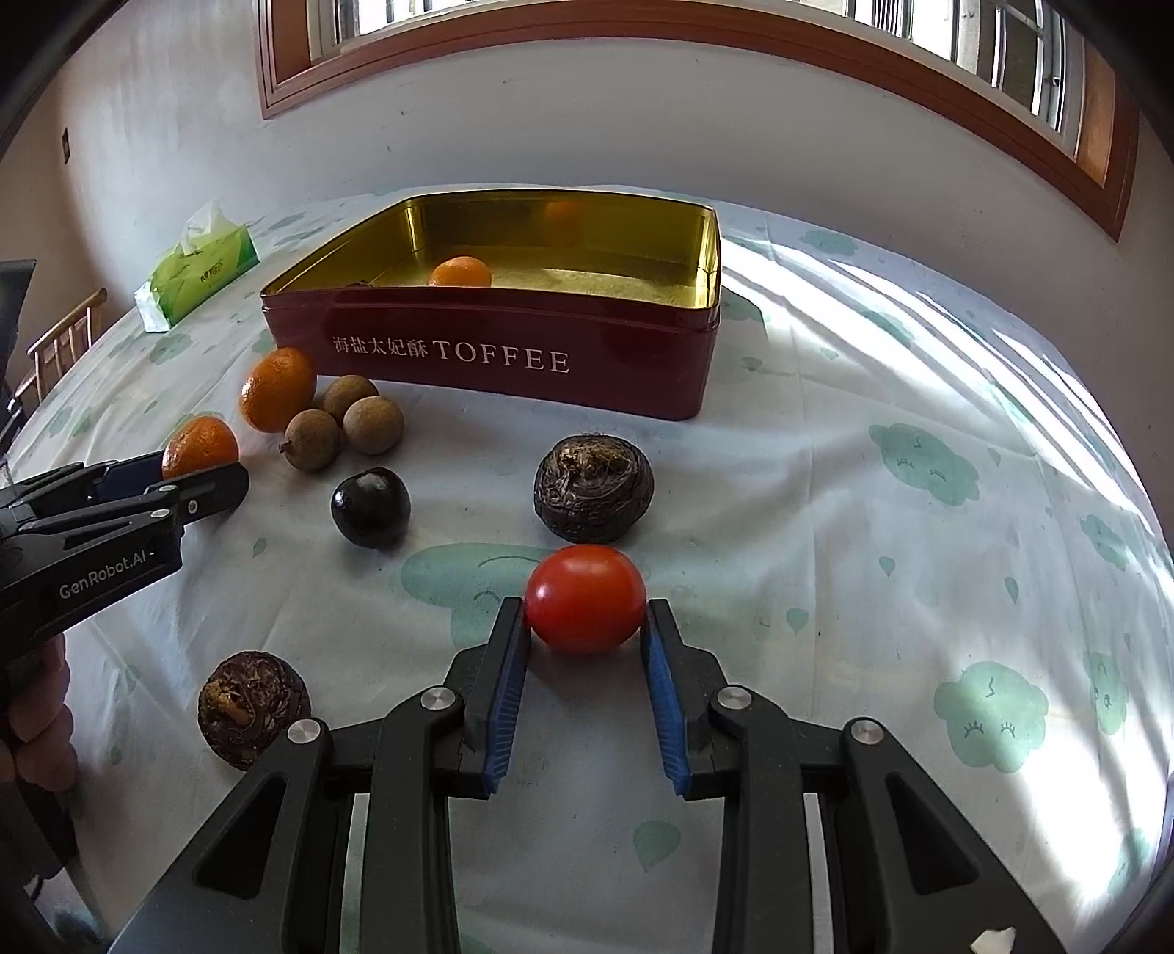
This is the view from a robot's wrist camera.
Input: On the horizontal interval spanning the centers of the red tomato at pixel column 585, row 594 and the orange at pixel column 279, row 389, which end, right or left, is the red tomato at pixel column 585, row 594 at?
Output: Right
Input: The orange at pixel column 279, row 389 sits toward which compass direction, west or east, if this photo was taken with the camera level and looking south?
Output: East
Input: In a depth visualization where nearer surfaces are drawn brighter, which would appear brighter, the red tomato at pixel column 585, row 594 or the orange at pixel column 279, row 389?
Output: The red tomato
